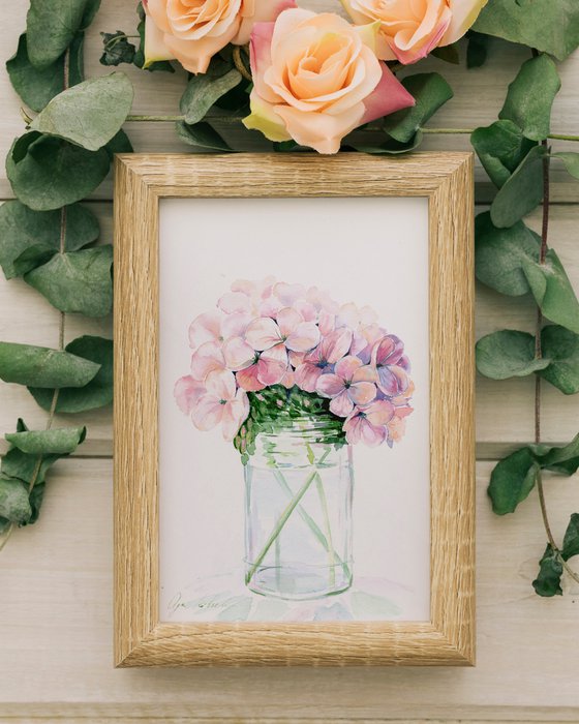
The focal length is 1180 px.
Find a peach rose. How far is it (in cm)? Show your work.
Pixel: (317, 79)
Edges: (251, 66), (413, 99)
Span in pixels = sqrt((413 - 251)**2 + (99 - 66)**2) = 165 px
Physical span ~ 5.9 cm
Distance from the camera = focal length * physical span / span in pixels = 1180 * 5.9 / 165 = 42.2 cm
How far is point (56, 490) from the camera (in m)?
0.47
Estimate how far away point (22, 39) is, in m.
0.45
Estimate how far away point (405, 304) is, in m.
0.44
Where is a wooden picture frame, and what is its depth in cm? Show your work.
Pixel: (445, 410)
Edges: (292, 157), (300, 662)
Span in pixels = sqrt((300 - 292)**2 + (662 - 157)**2) = 505 px
Physical span ~ 18.8 cm
Distance from the camera = focal length * physical span / span in pixels = 1180 * 18.8 / 505 = 43.9 cm
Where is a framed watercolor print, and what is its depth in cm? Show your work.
Pixel: (293, 410)
Edges: (293, 157), (293, 662)
Span in pixels = 662 - 157 = 505 px
Physical span ~ 18.9 cm
Distance from the camera = focal length * physical span / span in pixels = 1180 * 18.9 / 505 = 44.2 cm
